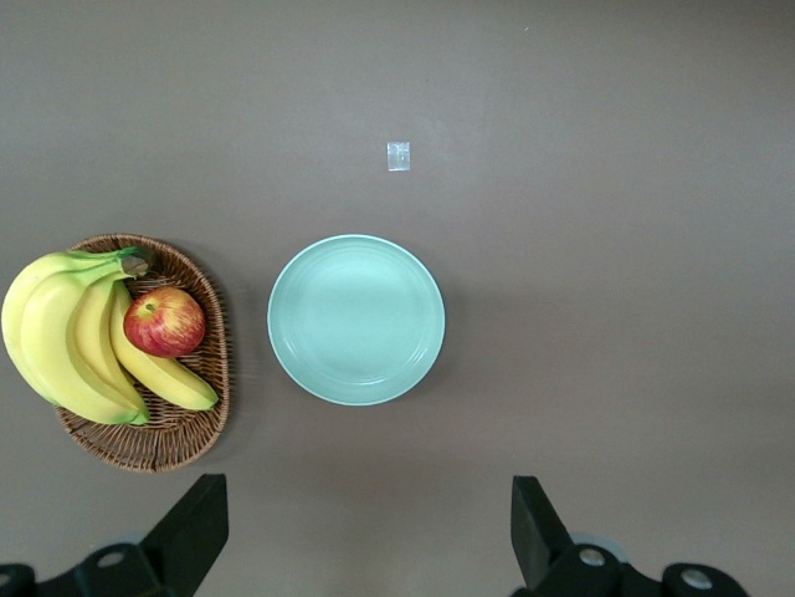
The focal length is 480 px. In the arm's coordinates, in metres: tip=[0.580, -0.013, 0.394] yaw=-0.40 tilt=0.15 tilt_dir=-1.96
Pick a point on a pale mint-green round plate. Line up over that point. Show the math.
Pale mint-green round plate: at (354, 307)
Spot straight below the gripper: (391, 276)
Gap right in the picture ≈ -0.043 m
Gap up in the picture ≈ -0.035 m
Picture right, in the arm's axes = (cos(yaw), sin(yaw)) = (cos(-0.40), sin(-0.40)) = (0.921, -0.389)
Picture up, in the arm's axes = (-sin(yaw), cos(yaw)) = (0.389, 0.921)
Move = gap right * picture right + gap up * picture up = -0.043 * (0.921, -0.389) + (-0.035) * (0.389, 0.921) = (-0.053, -0.016) m
New position = tip + move = (0.580, -0.013) + (-0.053, -0.016) = (0.527, -0.029) m
Distance to move = sqrt((-0.053)^2 + (-0.016)^2) = 0.055 m
Lined up before the move (within 0.02 m)? 0.055 >= 0.02, so no
